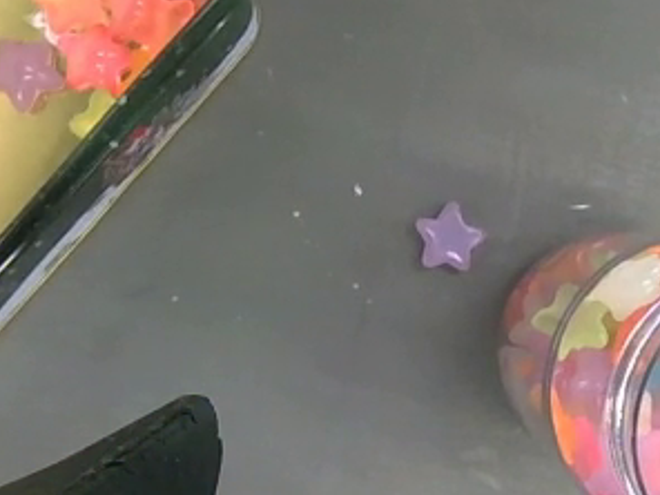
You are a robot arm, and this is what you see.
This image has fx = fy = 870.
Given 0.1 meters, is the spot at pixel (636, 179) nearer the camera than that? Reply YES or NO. NO.
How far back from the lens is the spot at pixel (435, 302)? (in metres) 0.280 meters.
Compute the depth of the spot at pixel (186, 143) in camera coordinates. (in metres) 0.282 meters.
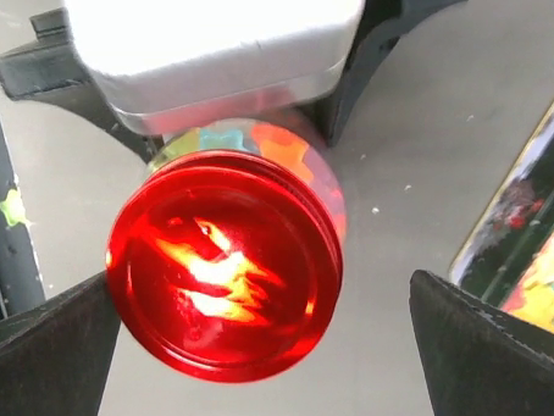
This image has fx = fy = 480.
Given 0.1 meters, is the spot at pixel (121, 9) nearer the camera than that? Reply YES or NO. YES.
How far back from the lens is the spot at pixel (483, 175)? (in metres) 0.249 meters.
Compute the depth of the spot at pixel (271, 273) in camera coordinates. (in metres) 0.129 meters.
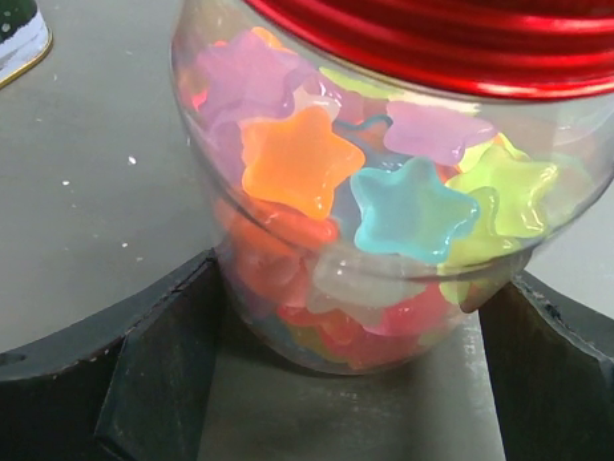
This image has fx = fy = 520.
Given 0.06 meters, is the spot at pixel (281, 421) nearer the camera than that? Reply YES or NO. NO.
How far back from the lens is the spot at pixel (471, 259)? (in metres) 0.091 meters.
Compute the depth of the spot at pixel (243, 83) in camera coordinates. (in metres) 0.085 meters.
